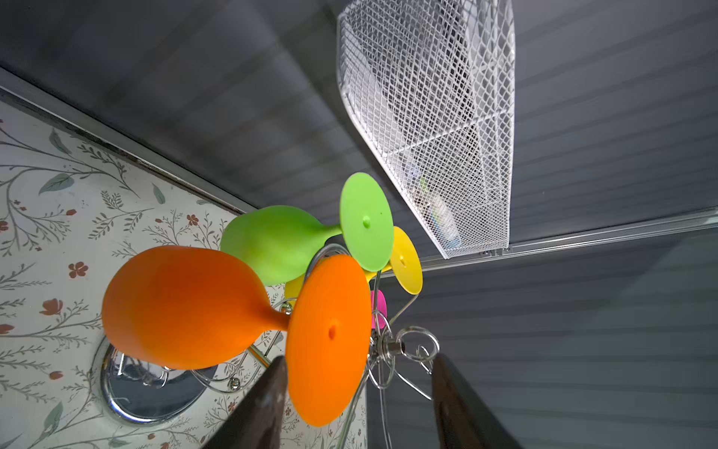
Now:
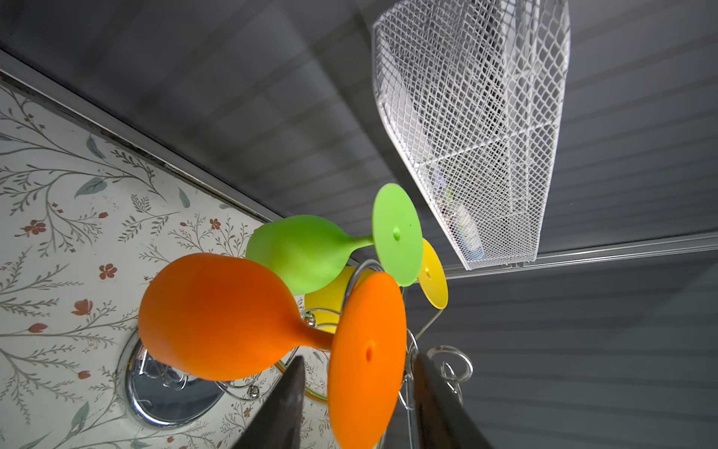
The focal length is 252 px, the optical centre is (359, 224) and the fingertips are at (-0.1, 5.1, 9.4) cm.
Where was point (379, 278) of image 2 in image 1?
[340, 260]
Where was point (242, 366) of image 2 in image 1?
[211, 353]
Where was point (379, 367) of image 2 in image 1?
[344, 344]
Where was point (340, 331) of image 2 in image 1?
[298, 310]
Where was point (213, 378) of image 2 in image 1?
[183, 366]
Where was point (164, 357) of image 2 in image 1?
[130, 348]
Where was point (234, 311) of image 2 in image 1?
[202, 299]
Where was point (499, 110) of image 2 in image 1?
[464, 97]
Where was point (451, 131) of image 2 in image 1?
[420, 117]
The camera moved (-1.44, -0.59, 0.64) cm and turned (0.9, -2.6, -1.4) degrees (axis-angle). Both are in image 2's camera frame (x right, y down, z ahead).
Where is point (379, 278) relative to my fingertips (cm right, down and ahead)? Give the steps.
In image 1: (340, 260)
Lens distortion: small
Without the rotation = (340, 260) rotated by (-0.9, 2.6, 1.4) degrees = (351, 264)
Parallax in x = 351 − 379 = -28 px
Pixels from centre = 351 − 359 = -8 px
Depth = (focal length × move right − pixels from centre × move ahead) ÷ parallax = (252 × (-1.44) − (-8) × 0.64) ÷ (-28) = (-362.88 − (-5.12)) ÷ (-28) = -357.76 ÷ (-28) = 12.8 cm
Right of the camera ≈ 1.0 cm
Down from the camera ≈ 2.5 cm
From the fingertips = (right, down, depth) − fingertips = (1.0, 2.5, 12.8) − (-0.1, 5.1, 9.4) = (1.1, -2.6, 3.4) cm
Between the fingers? no
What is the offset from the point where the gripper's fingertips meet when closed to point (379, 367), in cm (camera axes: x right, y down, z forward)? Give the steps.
In image 1: (344, 344)
Lens distortion: small
Without the rotation = (344, 344) rotated by (-0.9, 2.6, 1.4) degrees = (352, 348)
Parallax in x = 352 − 379 = -27 px
Pixels from centre = 352 − 359 = -7 px
Depth = (focal length × move right − pixels from centre × move ahead) ÷ parallax = (252 × (-1.44) − (-7) × 0.64) ÷ (-27) = (-362.88 − (-4.48)) ÷ (-27) = -358.4 ÷ (-27) = 13.3 cm
Right of the camera ≈ 1.1 cm
Down from the camera ≈ 7.0 cm
From the fingertips = (right, down, depth) − fingertips = (1.1, 7.0, 13.3) − (-0.1, 5.1, 9.4) = (1.2, 1.9, 3.9) cm
Between the fingers? no
